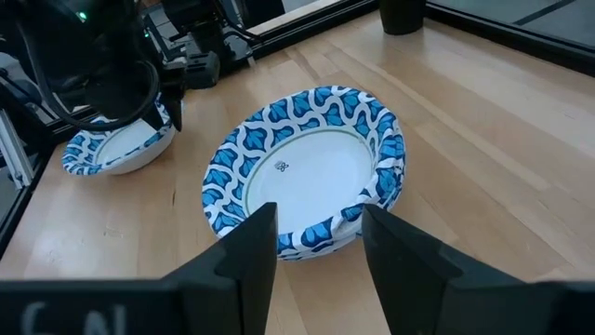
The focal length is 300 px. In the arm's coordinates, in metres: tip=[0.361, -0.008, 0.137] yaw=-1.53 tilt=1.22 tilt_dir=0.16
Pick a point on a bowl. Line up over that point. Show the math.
Bowl: pixel (310, 157)
Where the gripper would land: below the image
Error right in the image ≈ -0.030 m
Error up in the image ≈ 0.180 m
Image right, in the arm's axes = (cos(yaw), sin(yaw)) = (cos(-1.53), sin(-1.53)) = (0.041, -0.999)
Image up, in the arm's axes = (-sin(yaw), cos(yaw)) = (0.999, 0.041)
Move = error right * image right + error up * image up = -0.030 * (0.041, -0.999) + 0.180 * (0.999, 0.041) = (0.179, 0.037) m
Target = tip + move = (0.361, -0.008) + (0.179, 0.037) = (0.540, 0.029) m
Length of the move = sqrt(0.179^2 + 0.037^2) = 0.183 m
Lined up before moving (within 0.02 m)? 0.183 >= 0.02, so no
